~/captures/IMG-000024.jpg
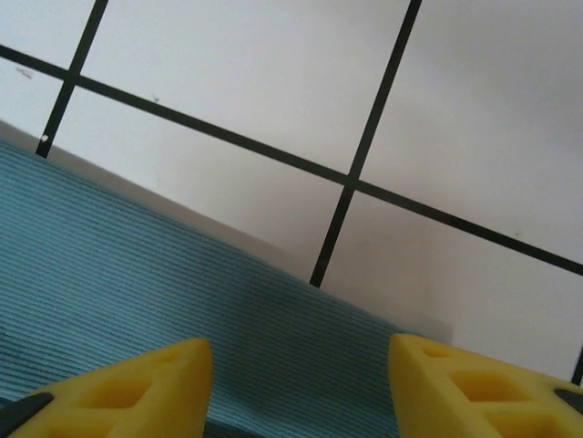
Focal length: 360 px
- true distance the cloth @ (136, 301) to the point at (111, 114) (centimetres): 6.2
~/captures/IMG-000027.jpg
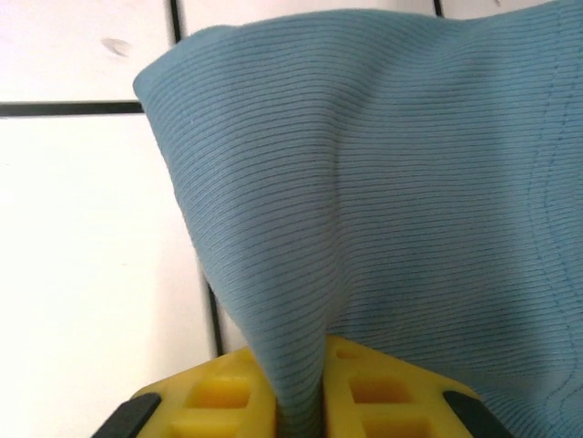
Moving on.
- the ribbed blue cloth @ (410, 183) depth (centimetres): 11.0
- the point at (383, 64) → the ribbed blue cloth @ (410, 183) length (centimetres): 3.7
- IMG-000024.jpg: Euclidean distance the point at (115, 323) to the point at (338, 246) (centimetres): 7.7
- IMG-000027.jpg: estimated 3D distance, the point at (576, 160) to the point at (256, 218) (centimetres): 11.9
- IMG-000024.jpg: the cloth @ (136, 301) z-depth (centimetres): 11.5
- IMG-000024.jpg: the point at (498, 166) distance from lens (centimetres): 12.6
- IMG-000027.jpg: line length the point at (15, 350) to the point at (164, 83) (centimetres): 7.5
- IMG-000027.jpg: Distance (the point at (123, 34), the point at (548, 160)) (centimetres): 14.3
